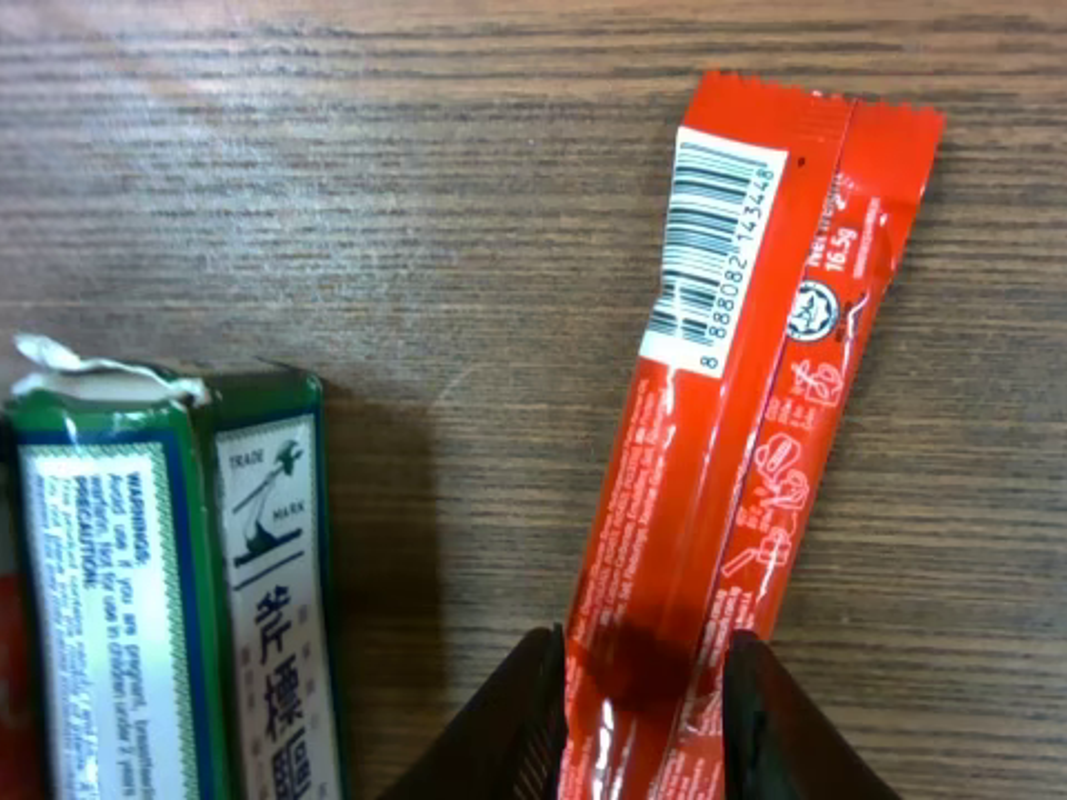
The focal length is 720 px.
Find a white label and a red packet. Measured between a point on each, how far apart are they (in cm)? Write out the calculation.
White label: pixel (725, 170), depth: about 10.1 cm
Red packet: pixel (799, 165), depth: about 9.9 cm
Offset in the image plane: about 1.0 cm
Depth offset = 10.1 - 9.9 = 0.2 cm
Straight-line distance = sqrt(offset in the image plane^2 + depth offset^2) = sqrt(1.0^2 + 0.2^2) = 1.0 cm
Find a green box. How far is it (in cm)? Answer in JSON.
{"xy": [167, 454], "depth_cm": 8.1}
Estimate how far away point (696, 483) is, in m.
0.099
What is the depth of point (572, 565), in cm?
11.3
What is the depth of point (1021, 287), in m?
0.105
